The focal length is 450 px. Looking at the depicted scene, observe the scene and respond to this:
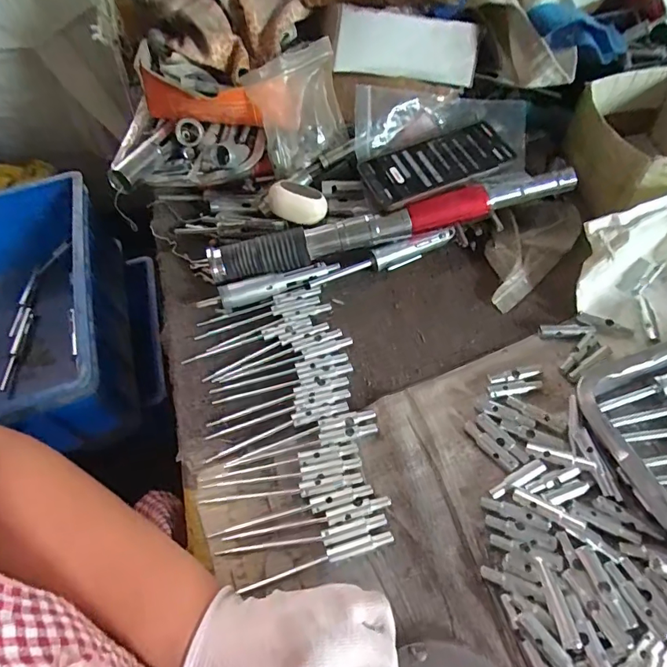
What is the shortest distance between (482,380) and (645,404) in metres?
0.14

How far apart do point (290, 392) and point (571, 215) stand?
367 millimetres

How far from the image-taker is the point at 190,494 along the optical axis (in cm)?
36.4

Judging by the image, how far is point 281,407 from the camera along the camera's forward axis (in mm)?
402

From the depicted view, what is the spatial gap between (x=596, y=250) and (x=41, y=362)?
0.71m

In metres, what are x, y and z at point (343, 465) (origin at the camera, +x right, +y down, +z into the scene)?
(0.008, 0.107, 0.370)

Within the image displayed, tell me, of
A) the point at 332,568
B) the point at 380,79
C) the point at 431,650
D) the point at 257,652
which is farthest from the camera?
the point at 380,79

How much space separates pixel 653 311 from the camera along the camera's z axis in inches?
17.62

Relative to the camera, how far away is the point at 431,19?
49.1 cm

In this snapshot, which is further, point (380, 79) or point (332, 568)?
point (380, 79)

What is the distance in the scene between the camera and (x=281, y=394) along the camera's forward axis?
0.41 meters

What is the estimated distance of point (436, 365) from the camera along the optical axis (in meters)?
0.43

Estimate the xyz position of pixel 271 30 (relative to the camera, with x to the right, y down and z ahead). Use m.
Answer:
(-0.068, -0.332, 0.499)

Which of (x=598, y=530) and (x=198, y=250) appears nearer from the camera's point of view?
(x=598, y=530)

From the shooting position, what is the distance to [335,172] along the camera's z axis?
51.7cm

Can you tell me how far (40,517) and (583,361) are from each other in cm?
44.7

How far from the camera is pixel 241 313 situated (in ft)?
1.51

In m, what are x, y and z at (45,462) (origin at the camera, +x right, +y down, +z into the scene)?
(-0.203, 0.091, 0.320)

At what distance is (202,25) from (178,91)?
7.8 cm

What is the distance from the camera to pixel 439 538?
338 mm

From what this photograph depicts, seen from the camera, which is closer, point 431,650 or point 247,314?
point 431,650

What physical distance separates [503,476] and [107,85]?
3.225ft

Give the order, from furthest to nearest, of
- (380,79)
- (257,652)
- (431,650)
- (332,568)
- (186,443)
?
(380,79) → (186,443) → (332,568) → (431,650) → (257,652)
